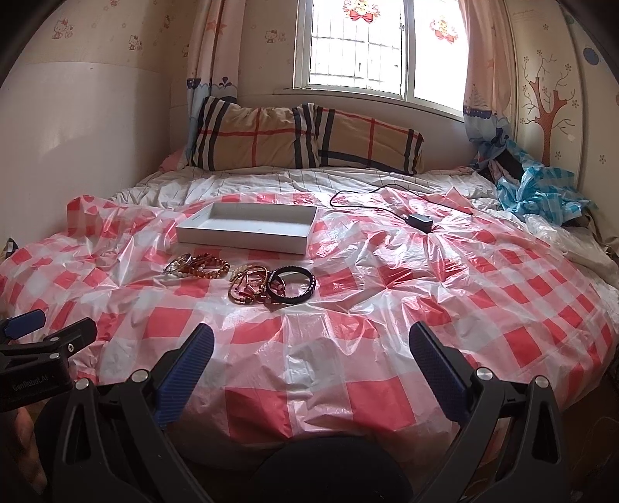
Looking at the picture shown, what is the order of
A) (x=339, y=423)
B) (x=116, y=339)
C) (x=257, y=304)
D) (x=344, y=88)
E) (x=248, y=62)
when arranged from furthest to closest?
(x=344, y=88) > (x=248, y=62) > (x=257, y=304) > (x=116, y=339) > (x=339, y=423)

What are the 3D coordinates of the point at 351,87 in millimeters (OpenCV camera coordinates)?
(251, -1051, 1166)

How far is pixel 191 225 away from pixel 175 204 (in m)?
0.302

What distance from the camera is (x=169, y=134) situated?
113.3 centimetres

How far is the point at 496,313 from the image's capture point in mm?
255

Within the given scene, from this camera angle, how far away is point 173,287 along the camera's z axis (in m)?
0.337

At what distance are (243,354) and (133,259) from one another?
34.6 cm

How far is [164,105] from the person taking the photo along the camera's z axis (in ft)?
3.252

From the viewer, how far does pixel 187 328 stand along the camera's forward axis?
225 millimetres

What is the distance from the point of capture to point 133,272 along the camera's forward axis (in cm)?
35.7

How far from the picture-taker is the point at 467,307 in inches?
10.89

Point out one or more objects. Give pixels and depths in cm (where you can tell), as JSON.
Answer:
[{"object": "amber bead bracelets", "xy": [201, 267]}, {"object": "red-and-white checked plastic sheet", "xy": [387, 310], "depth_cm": 29.8}, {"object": "window", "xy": [371, 47]}]

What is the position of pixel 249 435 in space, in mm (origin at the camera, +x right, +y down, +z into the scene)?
(-52, 150, 157)

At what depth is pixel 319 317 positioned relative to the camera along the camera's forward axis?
276 millimetres

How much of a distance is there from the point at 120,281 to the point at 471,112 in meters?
1.710

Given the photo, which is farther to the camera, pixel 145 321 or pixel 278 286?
pixel 278 286

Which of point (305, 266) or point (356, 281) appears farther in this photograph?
point (305, 266)

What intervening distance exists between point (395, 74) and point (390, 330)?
165.4cm
